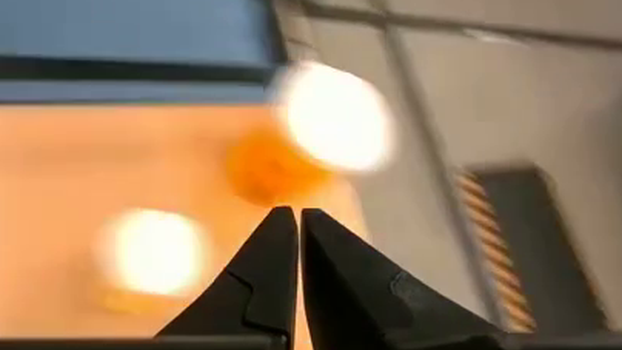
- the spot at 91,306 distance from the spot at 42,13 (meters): 0.295
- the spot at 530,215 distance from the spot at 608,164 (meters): 0.692
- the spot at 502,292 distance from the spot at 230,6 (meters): 1.538
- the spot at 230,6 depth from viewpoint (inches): 19.2
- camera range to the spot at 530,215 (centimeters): 196.6
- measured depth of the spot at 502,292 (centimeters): 174.0
